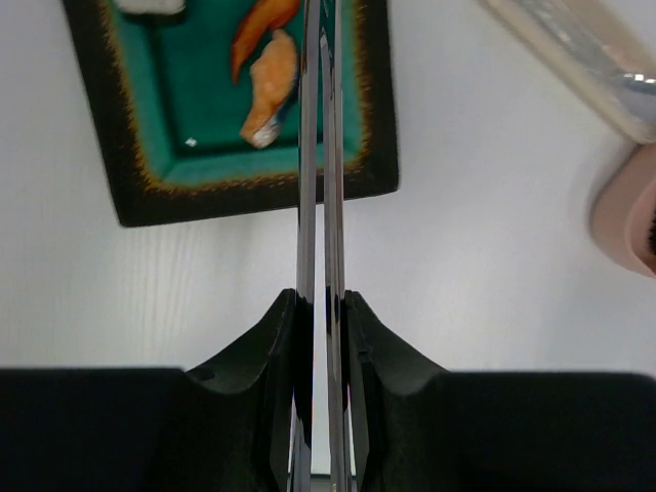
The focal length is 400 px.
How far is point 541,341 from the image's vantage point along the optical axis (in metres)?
0.388

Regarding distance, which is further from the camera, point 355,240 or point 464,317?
point 464,317

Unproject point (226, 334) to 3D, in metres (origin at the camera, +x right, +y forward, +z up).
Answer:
(-0.086, 0.332, -0.071)

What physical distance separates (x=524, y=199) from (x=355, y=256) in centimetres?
15.9

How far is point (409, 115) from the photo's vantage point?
31.7 cm

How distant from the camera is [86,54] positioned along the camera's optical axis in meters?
0.254

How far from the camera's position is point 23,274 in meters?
0.295

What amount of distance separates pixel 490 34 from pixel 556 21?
0.050m

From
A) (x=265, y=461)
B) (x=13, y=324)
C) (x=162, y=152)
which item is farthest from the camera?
(x=13, y=324)

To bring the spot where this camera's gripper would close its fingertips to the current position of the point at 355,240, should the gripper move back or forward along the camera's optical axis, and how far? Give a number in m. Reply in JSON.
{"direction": "forward", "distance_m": 0.183}

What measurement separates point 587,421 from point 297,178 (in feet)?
0.908

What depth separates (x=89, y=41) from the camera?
0.829 ft

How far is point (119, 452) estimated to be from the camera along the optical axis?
0.099ft

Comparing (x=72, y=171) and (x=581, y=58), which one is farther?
(x=581, y=58)

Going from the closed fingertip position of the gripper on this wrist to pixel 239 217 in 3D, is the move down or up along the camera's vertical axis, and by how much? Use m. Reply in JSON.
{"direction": "up", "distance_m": 0.044}

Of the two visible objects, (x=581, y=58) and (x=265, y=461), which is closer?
(x=265, y=461)

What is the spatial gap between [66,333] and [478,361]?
35.8cm

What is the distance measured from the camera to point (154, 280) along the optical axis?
0.312m

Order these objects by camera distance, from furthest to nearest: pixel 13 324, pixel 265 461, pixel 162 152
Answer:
pixel 13 324, pixel 162 152, pixel 265 461

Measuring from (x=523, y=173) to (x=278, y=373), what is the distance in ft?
1.090

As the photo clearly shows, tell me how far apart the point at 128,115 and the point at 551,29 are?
0.323 metres

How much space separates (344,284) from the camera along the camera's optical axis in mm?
339

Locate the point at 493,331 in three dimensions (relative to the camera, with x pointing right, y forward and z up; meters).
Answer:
(0.155, 0.376, -0.077)

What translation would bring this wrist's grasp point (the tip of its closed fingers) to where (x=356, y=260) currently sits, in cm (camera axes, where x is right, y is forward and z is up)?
(2.4, 18.7, 1.0)

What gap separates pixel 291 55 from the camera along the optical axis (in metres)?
0.274

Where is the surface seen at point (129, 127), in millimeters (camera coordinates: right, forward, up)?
(-136, 270, 83)

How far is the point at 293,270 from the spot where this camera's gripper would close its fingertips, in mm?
182
